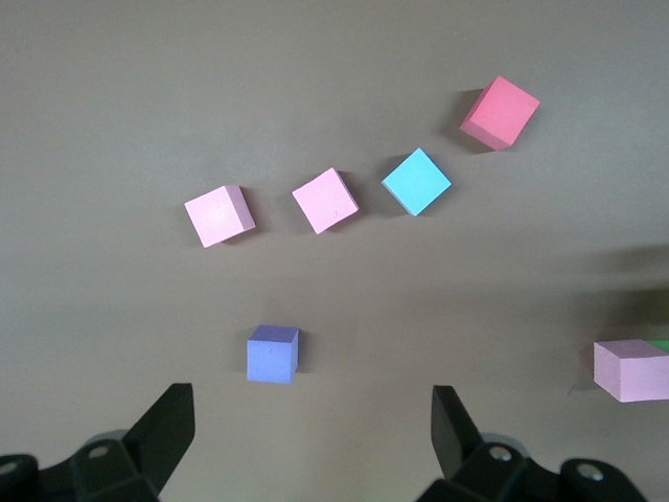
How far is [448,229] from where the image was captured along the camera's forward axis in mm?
561

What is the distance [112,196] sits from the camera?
0.588 meters

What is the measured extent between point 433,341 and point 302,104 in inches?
15.00

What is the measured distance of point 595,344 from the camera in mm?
569

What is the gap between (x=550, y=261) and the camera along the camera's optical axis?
55.7 cm

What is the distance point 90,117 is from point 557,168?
2.141ft

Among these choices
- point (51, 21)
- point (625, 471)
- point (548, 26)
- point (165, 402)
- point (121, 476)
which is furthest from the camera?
point (625, 471)

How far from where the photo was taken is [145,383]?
0.629m

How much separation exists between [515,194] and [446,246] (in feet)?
0.378

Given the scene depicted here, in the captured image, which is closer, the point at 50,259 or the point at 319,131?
the point at 319,131

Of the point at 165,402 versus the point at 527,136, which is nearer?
the point at 165,402

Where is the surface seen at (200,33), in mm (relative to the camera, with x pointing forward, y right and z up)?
(545, -187, 300)

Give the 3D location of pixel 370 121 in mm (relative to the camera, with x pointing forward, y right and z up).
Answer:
(547, 44, 181)

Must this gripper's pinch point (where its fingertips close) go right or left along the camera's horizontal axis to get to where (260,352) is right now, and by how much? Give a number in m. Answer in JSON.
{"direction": "left", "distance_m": 0.094}

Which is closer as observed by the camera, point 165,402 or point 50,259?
point 165,402

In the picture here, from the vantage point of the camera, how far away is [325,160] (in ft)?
1.835

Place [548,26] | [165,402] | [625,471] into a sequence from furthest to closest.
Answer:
[625,471], [548,26], [165,402]

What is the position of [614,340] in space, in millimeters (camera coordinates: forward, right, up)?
(567, 390, -120)

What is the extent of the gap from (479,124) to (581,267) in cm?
25.1

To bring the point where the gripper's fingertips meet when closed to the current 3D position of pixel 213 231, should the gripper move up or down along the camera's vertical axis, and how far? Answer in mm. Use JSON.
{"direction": "up", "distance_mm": 93}

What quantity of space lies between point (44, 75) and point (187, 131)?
8.59 inches

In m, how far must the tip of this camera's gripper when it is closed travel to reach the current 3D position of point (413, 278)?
0.428

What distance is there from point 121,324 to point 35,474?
0.580 meters

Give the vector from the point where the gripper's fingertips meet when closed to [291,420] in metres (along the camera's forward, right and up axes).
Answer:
(0.458, -0.062, -0.193)

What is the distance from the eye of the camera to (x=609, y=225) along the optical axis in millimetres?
544

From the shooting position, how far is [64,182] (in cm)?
58.9

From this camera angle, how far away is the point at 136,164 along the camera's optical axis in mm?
579
